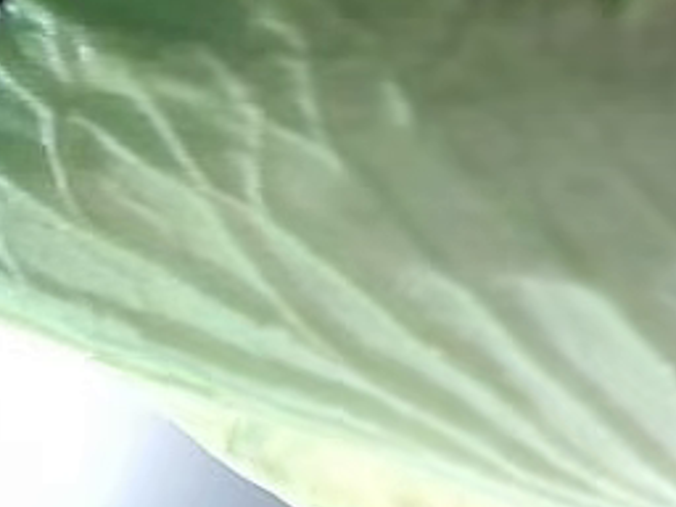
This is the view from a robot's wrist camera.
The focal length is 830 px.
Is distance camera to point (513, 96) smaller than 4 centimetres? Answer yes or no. No.
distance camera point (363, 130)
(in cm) 9.4 centimetres.
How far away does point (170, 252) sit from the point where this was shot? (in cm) 10.3 centimetres.
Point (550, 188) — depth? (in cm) 9.6 centimetres.
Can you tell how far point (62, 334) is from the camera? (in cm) 11.2 centimetres.
